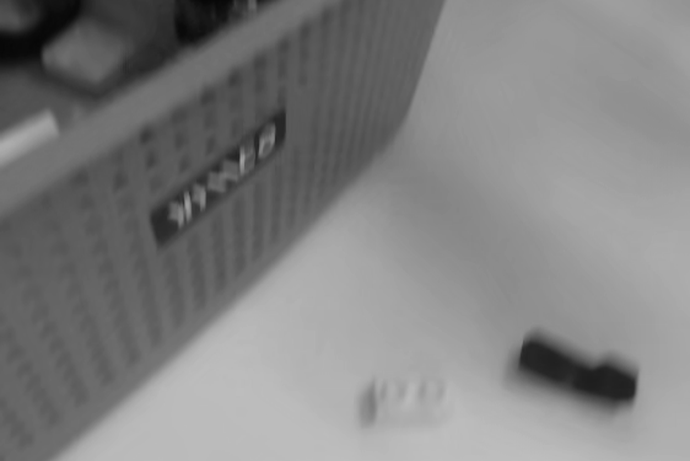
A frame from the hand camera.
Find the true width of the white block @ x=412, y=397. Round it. 2 cm
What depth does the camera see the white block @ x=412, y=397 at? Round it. 29 cm
